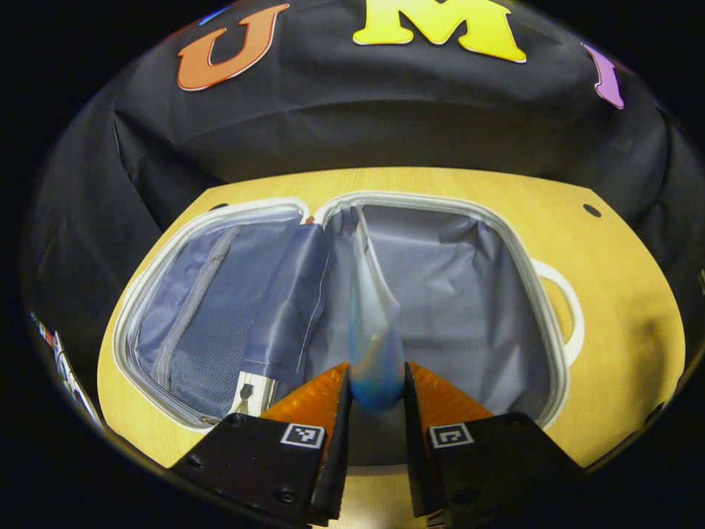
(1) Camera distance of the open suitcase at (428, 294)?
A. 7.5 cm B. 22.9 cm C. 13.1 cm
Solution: B
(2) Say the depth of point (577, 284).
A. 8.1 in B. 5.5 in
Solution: A
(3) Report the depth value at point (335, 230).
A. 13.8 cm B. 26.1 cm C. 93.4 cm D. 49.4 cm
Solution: B
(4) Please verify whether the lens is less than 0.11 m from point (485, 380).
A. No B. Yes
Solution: A
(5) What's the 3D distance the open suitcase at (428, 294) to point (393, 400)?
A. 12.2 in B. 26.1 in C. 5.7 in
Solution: C
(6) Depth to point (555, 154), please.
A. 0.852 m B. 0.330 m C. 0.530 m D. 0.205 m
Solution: B
